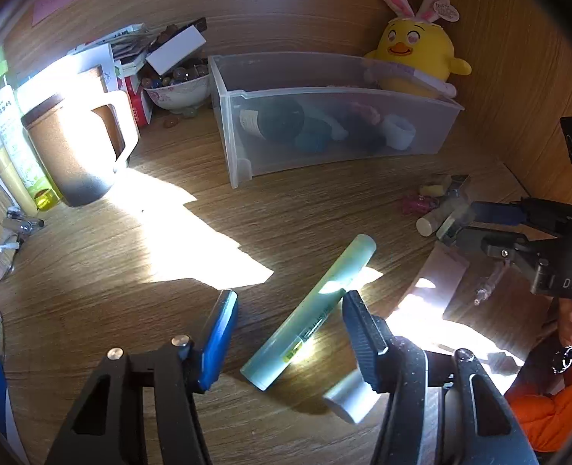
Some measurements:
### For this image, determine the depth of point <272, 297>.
5.1 in

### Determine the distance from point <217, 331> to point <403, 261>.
5.0 in

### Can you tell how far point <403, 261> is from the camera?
5.8 in

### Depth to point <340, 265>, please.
4.9 in

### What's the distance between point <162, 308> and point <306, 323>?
3.3 in

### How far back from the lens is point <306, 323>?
4.2 in

